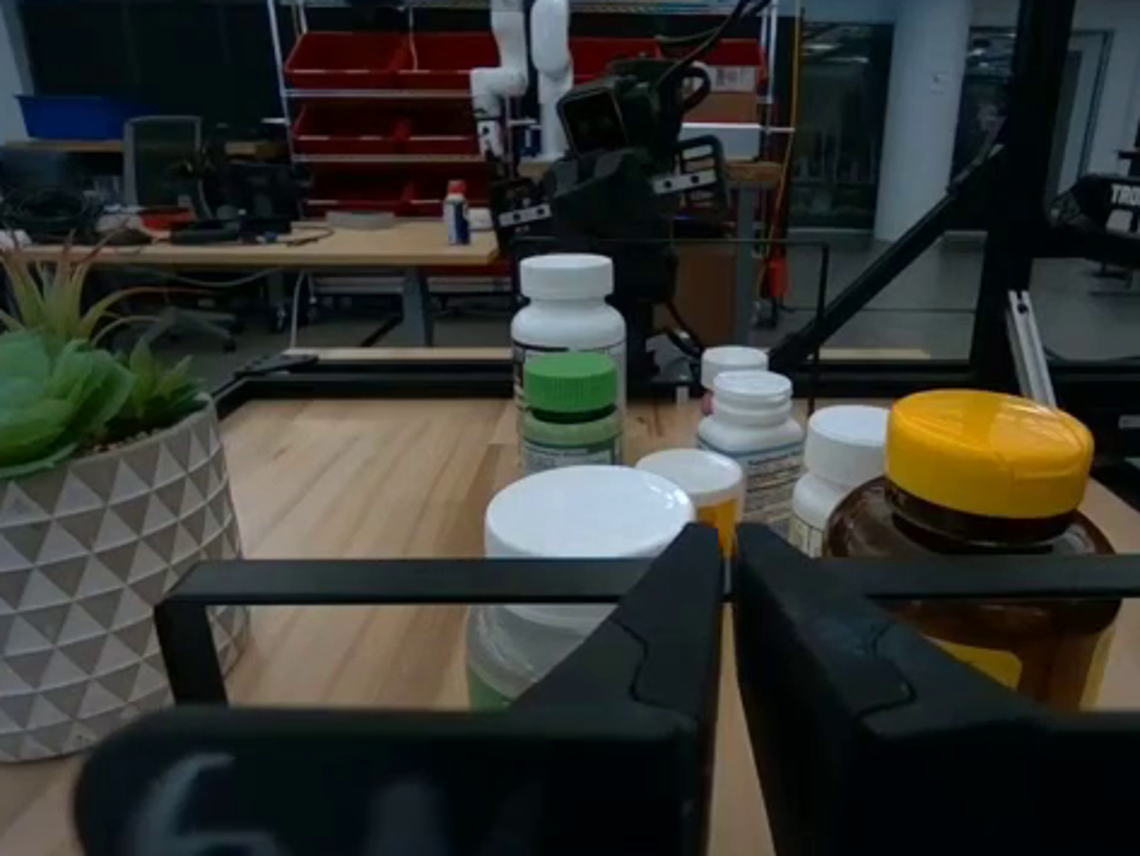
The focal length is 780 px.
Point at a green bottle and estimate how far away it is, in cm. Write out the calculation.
Location: (572, 423)
Edges: (524, 413), (618, 413)
Size in pixels = 618 − 524 = 94 px
True size ≈ 4.3 cm
Depth = focal length × true size ÷ size in pixels = 780 × 4.3 ÷ 94 = 35.7 cm
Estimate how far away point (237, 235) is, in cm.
236.1
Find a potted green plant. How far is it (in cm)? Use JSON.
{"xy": [59, 466], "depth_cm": 28.7}
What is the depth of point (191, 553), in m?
0.34
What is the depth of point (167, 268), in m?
2.03
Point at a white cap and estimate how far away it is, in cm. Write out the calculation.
Location: (560, 276)
Edges: (521, 277), (613, 277)
Size in pixels = 613 − 521 = 92 px
True size ≈ 5.0 cm
Depth = focal length × true size ÷ size in pixels = 780 × 5.0 ÷ 92 = 42.4 cm
